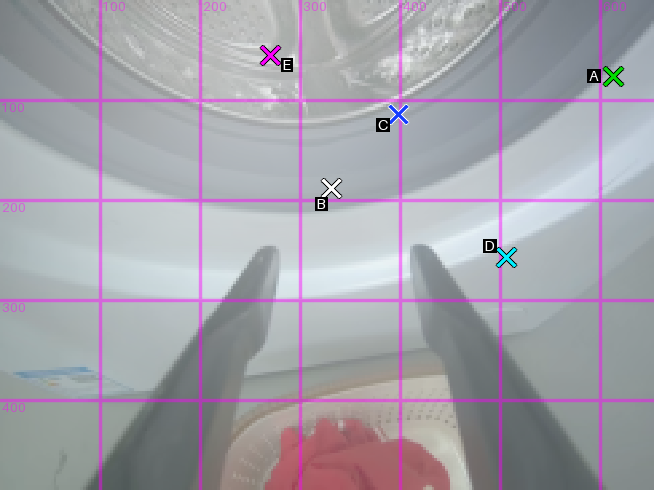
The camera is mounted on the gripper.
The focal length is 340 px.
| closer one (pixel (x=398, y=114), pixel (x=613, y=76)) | pixel (x=613, y=76) |
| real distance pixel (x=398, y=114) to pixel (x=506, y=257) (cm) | 14.7 |
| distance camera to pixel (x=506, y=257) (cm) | 26.9 |
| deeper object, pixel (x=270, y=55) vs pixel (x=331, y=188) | pixel (x=270, y=55) |
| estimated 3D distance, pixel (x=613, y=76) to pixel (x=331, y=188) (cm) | 17.3 |
